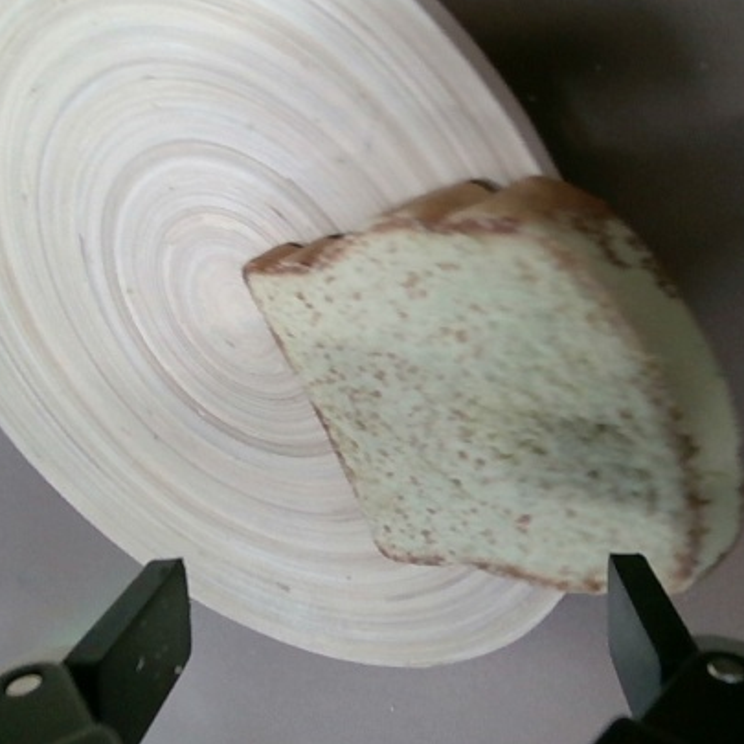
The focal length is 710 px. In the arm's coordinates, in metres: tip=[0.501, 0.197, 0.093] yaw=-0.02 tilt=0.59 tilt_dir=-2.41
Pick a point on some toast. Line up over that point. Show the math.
Toast: at (517, 397)
Going straight down, the gripper lands at: (469, 461)
Offset right in the picture ≈ 0.014 m
Offset up in the picture ≈ 0.028 m
Picture right, in the arm's axes = (cos(yaw), sin(yaw)) = (cos(-0.02), sin(-0.02)) = (1.000, -0.020)
Picture up, in the arm's axes = (-sin(yaw), cos(yaw)) = (0.020, 1.000)
Move = offset right × picture right + offset up × picture up = 0.014 × (1.000, -0.020) + 0.028 × (0.020, 1.000) = (0.015, 0.028) m
New position = tip + move = (0.501, 0.197) + (0.015, 0.028) = (0.516, 0.225) m
Distance to move = √(0.015² + 0.028²) = 0.032 m
Lined up before moving (within 0.02 m)? 0.032 ≥ 0.02, so no
